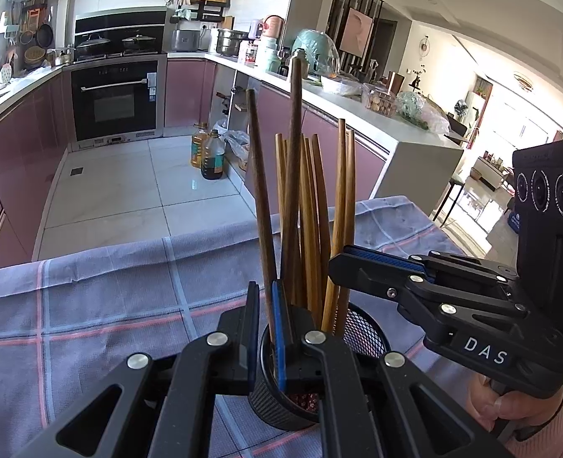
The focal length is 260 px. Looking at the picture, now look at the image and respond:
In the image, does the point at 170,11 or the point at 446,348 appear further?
the point at 170,11

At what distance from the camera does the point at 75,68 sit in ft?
3.96

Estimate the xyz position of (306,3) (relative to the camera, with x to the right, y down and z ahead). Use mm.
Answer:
(201, -1507, 1232)

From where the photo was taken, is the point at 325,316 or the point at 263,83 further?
the point at 263,83

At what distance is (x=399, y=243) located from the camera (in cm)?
41.4

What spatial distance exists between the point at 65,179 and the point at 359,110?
1.95m

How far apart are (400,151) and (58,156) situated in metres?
2.19

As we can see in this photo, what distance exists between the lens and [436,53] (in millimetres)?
3420

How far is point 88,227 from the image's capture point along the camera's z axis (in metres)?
1.15

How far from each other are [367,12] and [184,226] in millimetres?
3895

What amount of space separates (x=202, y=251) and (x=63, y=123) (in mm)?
2180

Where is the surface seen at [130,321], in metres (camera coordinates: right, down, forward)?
(-0.150, 0.095, 0.215)

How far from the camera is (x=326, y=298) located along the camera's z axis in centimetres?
15.2

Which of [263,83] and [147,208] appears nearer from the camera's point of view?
[263,83]

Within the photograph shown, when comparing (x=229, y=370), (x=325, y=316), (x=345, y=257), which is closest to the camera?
(x=229, y=370)

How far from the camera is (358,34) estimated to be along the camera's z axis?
276.8cm

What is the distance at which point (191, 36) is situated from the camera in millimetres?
1678

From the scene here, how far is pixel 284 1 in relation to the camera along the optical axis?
122.4 centimetres

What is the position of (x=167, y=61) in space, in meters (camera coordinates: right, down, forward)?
(-0.909, -1.372, 1.621)

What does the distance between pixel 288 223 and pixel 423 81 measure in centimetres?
525.4

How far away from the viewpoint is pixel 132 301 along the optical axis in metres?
0.23

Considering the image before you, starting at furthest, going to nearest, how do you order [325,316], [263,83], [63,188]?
[63,188] → [263,83] → [325,316]

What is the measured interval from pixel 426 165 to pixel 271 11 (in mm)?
1585
